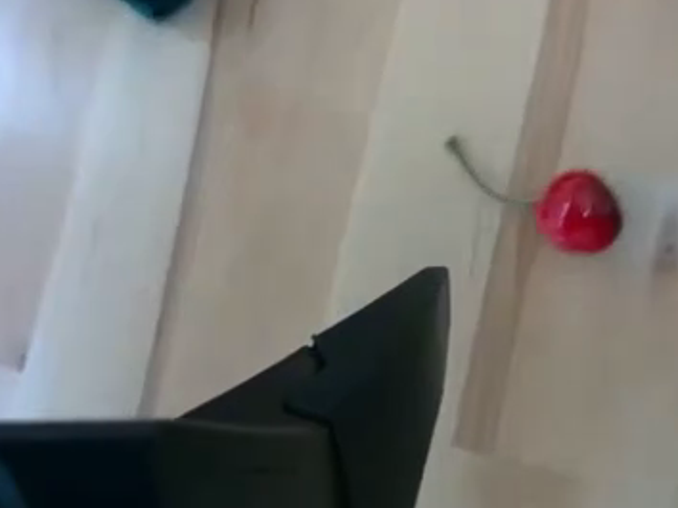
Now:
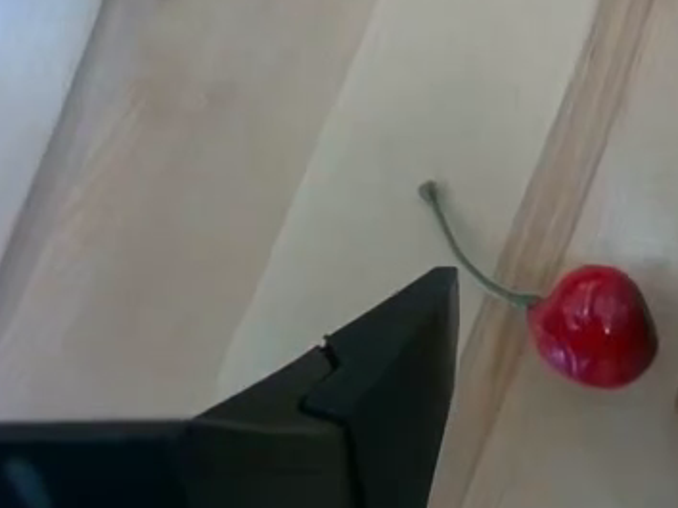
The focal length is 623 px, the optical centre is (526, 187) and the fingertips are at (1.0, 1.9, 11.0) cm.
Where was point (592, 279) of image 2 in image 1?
[571, 180]
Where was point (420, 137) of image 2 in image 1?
[440, 107]
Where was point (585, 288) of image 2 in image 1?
[566, 188]
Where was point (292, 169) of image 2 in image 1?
[355, 147]
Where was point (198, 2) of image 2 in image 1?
[273, 43]
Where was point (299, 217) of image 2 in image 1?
[366, 179]
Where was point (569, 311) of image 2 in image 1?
[557, 205]
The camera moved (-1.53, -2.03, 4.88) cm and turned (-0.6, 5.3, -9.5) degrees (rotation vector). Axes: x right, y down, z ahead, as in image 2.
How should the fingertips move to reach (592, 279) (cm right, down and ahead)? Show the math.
Match in image 1: (571, 180)
Lens distortion: small
Corrected for the turn = (571, 180) rotated by (0.6, -5.3, 9.5) degrees = (515, 176)
Disparity in y = 176 - 279 = -103 px
Pixels from centre = 176 - 187 = -11 px
Depth = (focal length * move down - pixels from centre * move ahead) / disparity = (623 * (-2.03) - (-11) * 4.88) / (-103) = (-1264.69 - (-53.68)) / (-103) = -1211.01 / (-103) = 11.8 cm
Right of the camera = (x - centre x) * depth / focal length = (592 - 526) * 11.8 / 623 = 1.3 cm
Down from the camera = (y - centre y) * depth / focal length = (279 - 187) * 11.8 / 623 = 1.7 cm
From the fingertips = (right, down, depth) - fingertips = (1.3, 1.7, 11.8) - (1.0, 1.9, 11.0) = (0.3, -0.2, 0.8) cm
Between the fingers? maybe
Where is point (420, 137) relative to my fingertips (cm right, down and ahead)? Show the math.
Match in image 1: (440, 107)
Lens distortion: small
Corrected for the turn = (440, 107) rotated by (0.6, -5.3, 9.5) degrees = (396, 81)
Disparity in y = 81 - 137 = -56 px
Pixels from centre = 81 - 187 = -106 px
Depth = (focal length * move down - pixels from centre * move ahead) / disparity = (623 * (-2.03) - (-106) * 4.88) / (-56) = (-1264.69 - (-517.28)) / (-56) = -747.41 / (-56) = 13.3 cm
Right of the camera = (x - centre x) * depth / focal length = (420 - 526) * 13.3 / 623 = -2.3 cm
Down from the camera = (y - centre y) * depth / focal length = (137 - 187) * 13.3 / 623 = -1.1 cm
From the fingertips = (right, down, depth) - fingertips = (-2.3, -1.1, 13.3) - (1.0, 1.9, 11.0) = (-3.3, -3.0, 2.3) cm
Between the fingers? no
